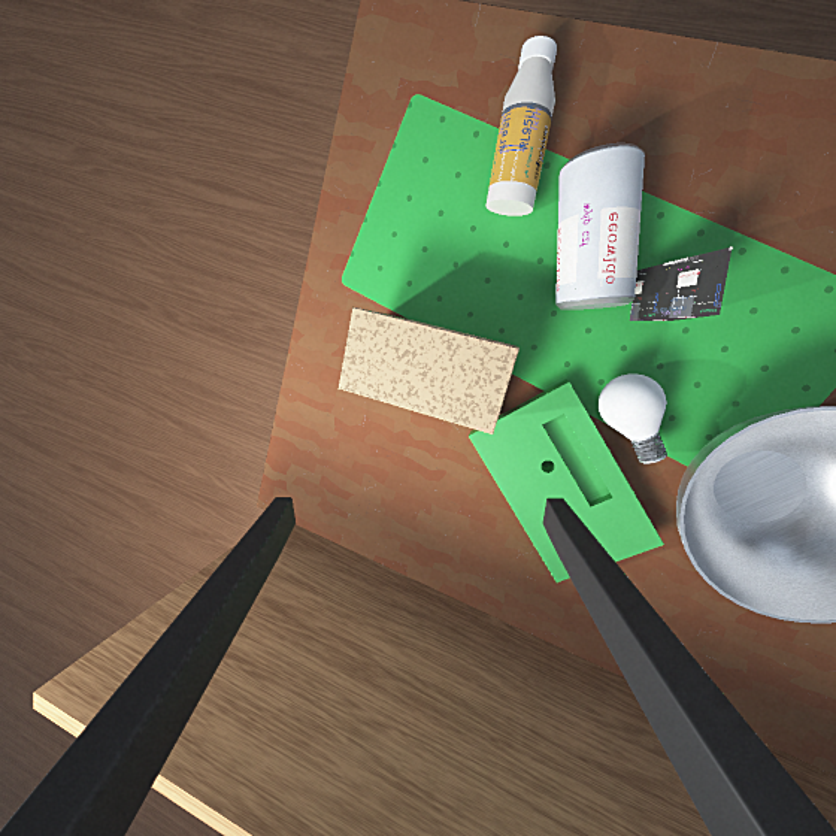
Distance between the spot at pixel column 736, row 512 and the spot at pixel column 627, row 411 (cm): 17.4
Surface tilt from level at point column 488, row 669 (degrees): 90
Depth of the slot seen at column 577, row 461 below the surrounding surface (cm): 1.1
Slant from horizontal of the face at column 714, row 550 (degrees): 54
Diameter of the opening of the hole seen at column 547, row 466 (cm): 1.4
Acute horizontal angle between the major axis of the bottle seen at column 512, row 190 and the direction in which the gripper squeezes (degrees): 81
